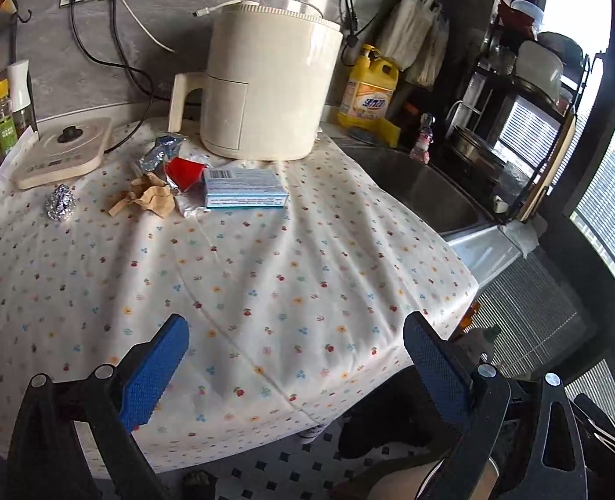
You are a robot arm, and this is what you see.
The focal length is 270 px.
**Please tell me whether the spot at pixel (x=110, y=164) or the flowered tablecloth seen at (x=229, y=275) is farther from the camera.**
The spot at pixel (x=110, y=164).

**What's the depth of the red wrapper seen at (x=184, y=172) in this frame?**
31.3 cm.

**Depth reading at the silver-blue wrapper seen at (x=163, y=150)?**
30.9 cm.

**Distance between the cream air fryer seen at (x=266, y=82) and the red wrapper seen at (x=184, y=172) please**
17.2 cm.

